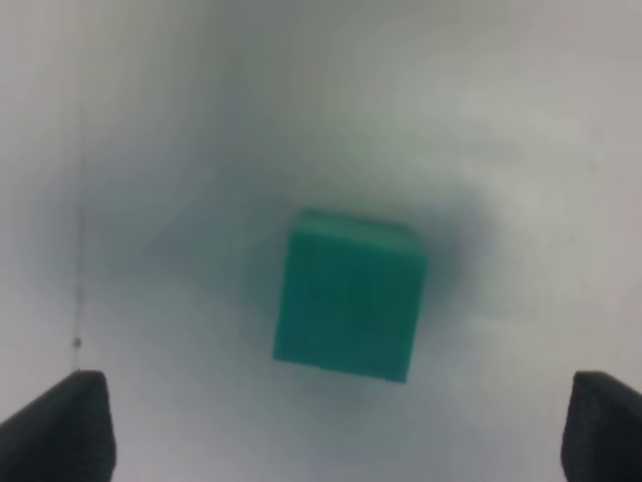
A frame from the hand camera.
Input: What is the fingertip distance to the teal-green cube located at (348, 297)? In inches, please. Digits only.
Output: 2.5
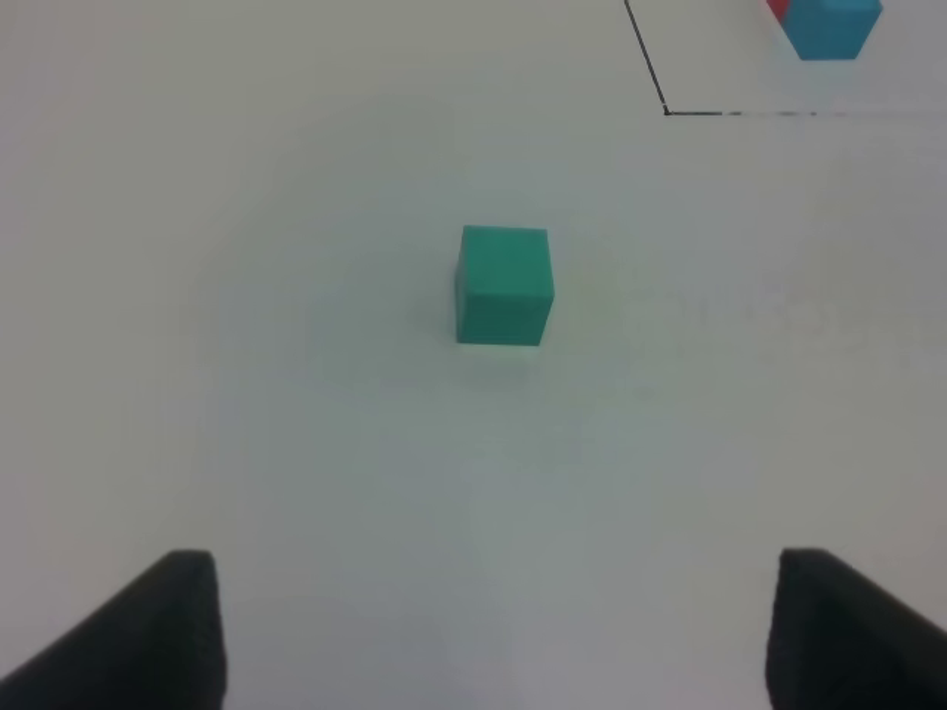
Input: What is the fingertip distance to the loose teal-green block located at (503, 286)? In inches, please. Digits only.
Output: 11.0
